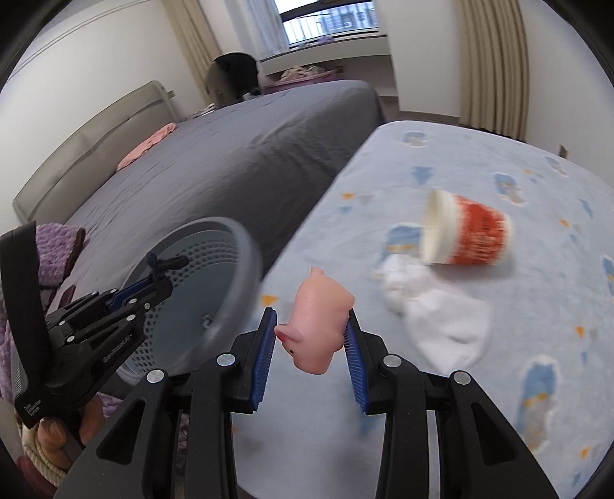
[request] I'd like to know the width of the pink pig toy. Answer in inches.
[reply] 1.1 in
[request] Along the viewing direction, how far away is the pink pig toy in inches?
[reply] 4.0 in
